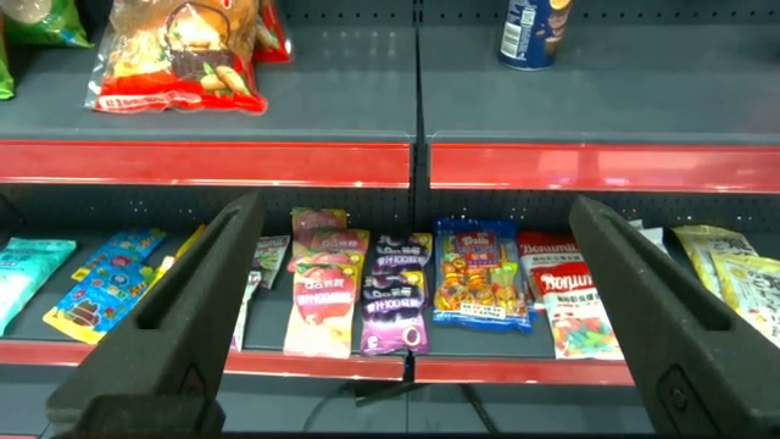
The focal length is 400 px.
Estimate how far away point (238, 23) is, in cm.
40.3
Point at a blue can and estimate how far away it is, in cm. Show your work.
Pixel: (530, 31)
Endpoints: (503, 26), (562, 37)
Apparent size = √((562 - 503)² + (37 - 26)²) = 60 px
Real size ≈ 6.3 cm
Distance from the camera = focal length · real size / apparent size = 400 · 6.3 / 60 = 42.0 cm
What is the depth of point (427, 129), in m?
0.361
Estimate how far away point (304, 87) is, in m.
0.430
